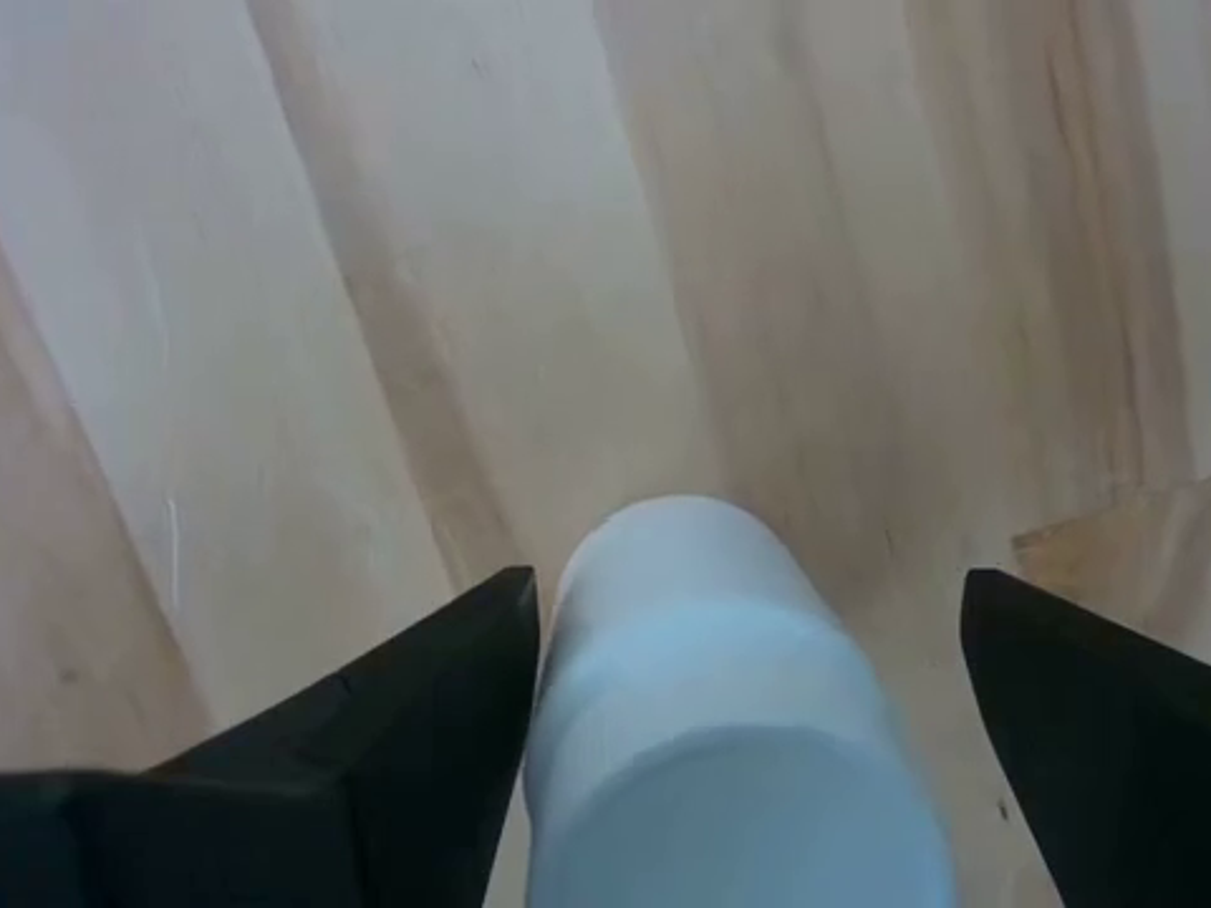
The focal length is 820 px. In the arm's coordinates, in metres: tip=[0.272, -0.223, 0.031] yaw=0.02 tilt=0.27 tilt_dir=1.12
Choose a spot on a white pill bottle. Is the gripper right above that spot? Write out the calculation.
White pill bottle: pixel (725, 707)
Going straight down, the gripper lands at: (756, 604)
Offset right in the picture ≈ -0.012 m
Offset up in the picture ≈ 0.005 m (as if seen from straight overhead; perspective puts the point's pixel below the landing spot)
Picture right, in the arm's axes = (cos(yaw), sin(yaw)) = (cos(0.02), sin(0.02)) = (1.000, 0.020)
Picture up, in the arm's axes = (-sin(yaw), cos(yaw)) = (-0.020, 1.000)
Move = offset right × picture right + offset up × picture up = -0.012 × (1.000, 0.020) + 0.005 × (-0.020, 1.000) = (-0.012, 0.005) m
Target = tip + move = (0.272, -0.223) + (-0.012, 0.005) = (0.260, -0.218) m
Length of the move = √((-0.012)² + 0.005²) = 0.013 m
Lined up (within 0.02 m)? 0.013 < 0.02, so yes
